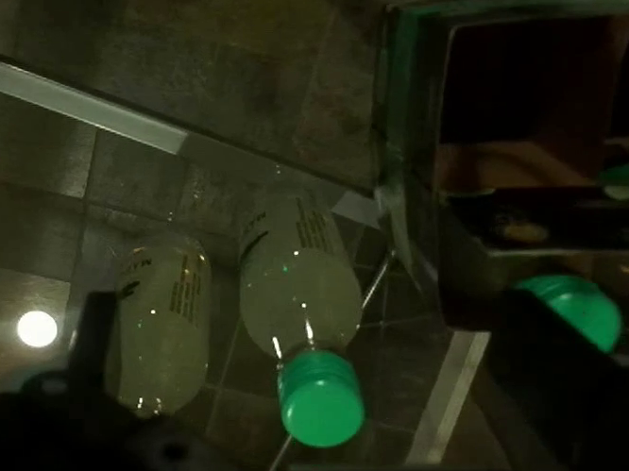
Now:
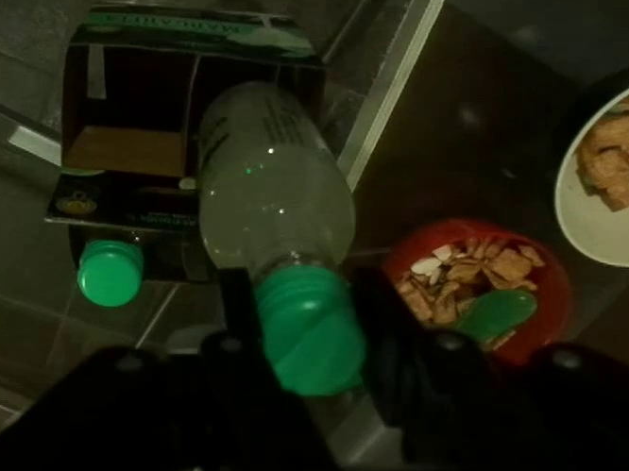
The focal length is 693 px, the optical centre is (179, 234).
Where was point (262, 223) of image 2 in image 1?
out of view
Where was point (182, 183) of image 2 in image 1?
[611, 192]
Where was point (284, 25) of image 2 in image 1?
out of view
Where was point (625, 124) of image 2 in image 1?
out of view
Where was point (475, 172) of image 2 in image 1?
out of view
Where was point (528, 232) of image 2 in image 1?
out of view
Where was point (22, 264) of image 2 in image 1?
hidden
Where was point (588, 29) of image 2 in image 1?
out of view
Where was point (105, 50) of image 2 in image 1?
[493, 30]
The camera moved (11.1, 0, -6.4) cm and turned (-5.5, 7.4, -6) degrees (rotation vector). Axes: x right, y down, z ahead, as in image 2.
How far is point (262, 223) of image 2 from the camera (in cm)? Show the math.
Match in image 1: out of view, so can't triangulate
Estimated depth ≈ 19.3 cm
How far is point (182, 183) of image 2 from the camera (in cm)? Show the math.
Match in image 1: (611, 192)
Lens distortion: small
Corrected for the turn = (611, 192) rotated by (5.5, -7.4, 6) degrees = (503, 168)
Disparity in x = 503 - 182 = 321 px
Pixels from centre = 503 - 179 = 324 px
Depth = (focal length × move right - pixels from centre × move ahead) / disparity = (693 × 11.1 - 324 × (-6.4)) / 321 = (7692.3 - (-2073.6)) / 321 = 9765.9 / 321 = 30.4 cm
